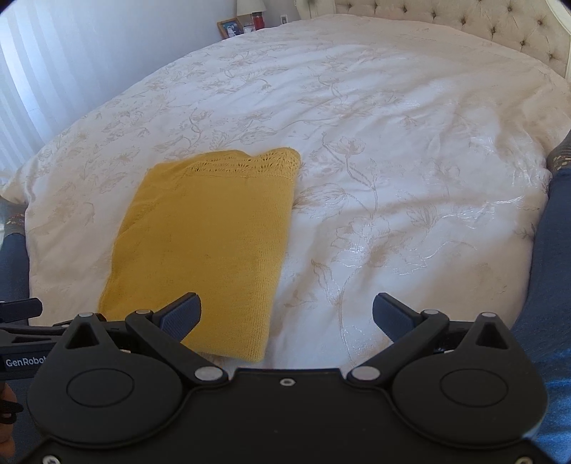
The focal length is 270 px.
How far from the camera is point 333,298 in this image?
0.220 meters

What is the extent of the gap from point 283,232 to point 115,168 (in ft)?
1.226

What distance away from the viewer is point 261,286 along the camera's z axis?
226mm

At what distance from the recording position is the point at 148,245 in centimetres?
28.0

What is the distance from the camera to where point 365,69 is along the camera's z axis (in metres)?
0.533

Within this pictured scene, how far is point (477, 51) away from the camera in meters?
0.584

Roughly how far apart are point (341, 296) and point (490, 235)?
0.183 metres

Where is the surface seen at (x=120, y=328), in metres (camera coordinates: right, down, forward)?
(-0.057, 0.031, 0.073)

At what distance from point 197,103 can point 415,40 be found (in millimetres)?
791

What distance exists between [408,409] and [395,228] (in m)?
0.232

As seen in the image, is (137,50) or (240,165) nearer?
(240,165)

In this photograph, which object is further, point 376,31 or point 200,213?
point 376,31

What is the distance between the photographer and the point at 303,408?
0.046 metres

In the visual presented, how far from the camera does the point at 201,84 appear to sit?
0.592m

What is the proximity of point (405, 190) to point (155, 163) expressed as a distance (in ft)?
1.248

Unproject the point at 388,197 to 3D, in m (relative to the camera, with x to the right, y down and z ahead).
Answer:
(0.110, -0.041, 0.282)

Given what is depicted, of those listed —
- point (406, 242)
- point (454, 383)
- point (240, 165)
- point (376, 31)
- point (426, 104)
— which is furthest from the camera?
point (376, 31)

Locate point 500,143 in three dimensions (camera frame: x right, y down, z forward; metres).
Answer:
(0.355, -0.154, 0.324)

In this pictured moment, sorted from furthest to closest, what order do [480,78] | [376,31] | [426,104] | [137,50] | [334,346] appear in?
[137,50] → [376,31] → [480,78] → [426,104] → [334,346]

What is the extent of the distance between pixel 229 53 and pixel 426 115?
27.81 inches

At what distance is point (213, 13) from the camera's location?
52.25 inches

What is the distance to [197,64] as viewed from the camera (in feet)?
2.356
